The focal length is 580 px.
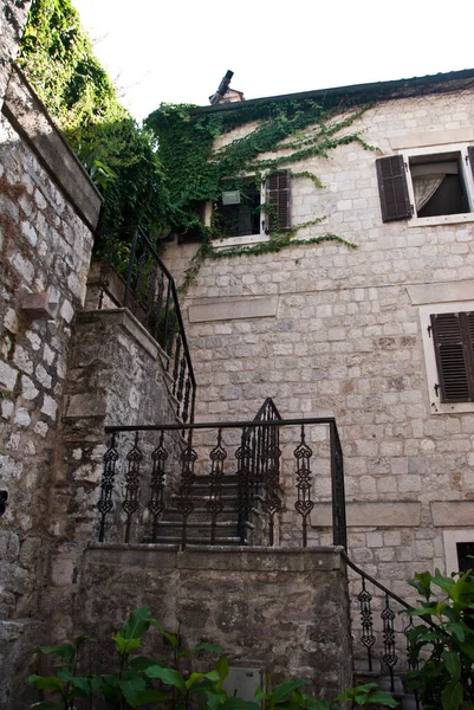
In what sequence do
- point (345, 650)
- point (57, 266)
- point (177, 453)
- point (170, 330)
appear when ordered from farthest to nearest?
point (170, 330) → point (177, 453) → point (57, 266) → point (345, 650)

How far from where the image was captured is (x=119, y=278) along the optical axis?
20.4 feet

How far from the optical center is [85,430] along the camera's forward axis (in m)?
4.38

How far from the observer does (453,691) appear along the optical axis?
3.62 metres

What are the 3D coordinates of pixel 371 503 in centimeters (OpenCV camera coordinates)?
(150, 165, 648)

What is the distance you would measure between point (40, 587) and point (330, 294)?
5.08 metres

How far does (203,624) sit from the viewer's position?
3.73 meters

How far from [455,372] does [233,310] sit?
9.51ft

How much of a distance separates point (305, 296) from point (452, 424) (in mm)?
2435

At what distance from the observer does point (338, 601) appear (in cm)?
360

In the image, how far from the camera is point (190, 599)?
12.5ft

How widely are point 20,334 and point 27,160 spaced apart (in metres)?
1.28

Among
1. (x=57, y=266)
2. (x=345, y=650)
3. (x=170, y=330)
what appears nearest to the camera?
(x=345, y=650)

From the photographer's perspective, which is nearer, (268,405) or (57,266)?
(57,266)

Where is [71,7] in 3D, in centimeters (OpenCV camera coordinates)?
(-173, -362, 610)

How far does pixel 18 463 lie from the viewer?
3.88m

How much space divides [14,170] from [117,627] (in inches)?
124

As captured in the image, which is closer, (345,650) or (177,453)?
(345,650)

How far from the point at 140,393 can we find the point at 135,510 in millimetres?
1107

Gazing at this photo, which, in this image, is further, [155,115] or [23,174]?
[155,115]

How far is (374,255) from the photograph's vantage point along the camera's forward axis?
7746 millimetres

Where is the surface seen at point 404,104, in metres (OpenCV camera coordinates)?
(2.46, -3.66, 8.55)

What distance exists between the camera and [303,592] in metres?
3.66
